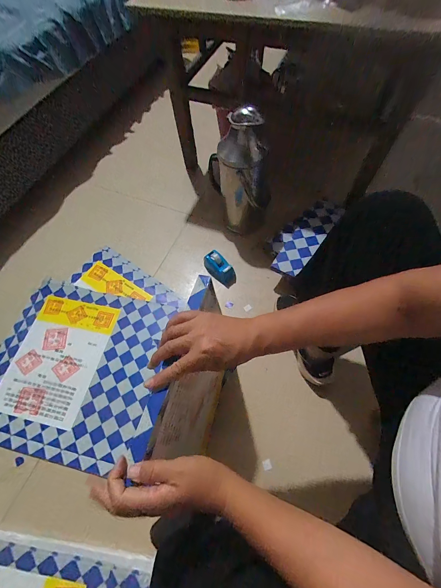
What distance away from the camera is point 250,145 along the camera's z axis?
705mm

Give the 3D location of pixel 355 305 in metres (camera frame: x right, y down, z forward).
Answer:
(0.183, 0.015, 0.361)

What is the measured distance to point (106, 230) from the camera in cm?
114.9

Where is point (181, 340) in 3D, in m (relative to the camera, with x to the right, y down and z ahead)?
(-0.052, 0.062, 0.356)

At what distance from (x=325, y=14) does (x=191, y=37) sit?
1.461 ft

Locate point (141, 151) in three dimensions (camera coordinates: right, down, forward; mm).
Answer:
(-341, -615, 1151)

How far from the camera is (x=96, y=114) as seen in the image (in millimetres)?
1165

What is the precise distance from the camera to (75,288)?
35.70 inches

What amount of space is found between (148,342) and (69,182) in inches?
40.89

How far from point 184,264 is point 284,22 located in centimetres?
66.5

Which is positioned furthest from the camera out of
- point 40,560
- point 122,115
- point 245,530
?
point 122,115

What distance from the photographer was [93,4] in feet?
3.453

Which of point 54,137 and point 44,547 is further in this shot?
point 54,137

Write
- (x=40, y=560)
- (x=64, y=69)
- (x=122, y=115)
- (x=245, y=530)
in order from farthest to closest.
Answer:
(x=122, y=115) > (x=64, y=69) > (x=40, y=560) > (x=245, y=530)

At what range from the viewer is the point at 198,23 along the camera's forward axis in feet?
2.419

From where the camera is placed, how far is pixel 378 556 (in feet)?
0.868

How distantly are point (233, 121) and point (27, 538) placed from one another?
1102 millimetres

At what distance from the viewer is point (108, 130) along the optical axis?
1196 mm

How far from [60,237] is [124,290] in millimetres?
457

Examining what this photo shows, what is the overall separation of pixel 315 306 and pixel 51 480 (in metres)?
0.760

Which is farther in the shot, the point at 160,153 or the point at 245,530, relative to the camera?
the point at 160,153

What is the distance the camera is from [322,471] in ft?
2.096

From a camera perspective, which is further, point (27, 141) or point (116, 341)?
point (27, 141)
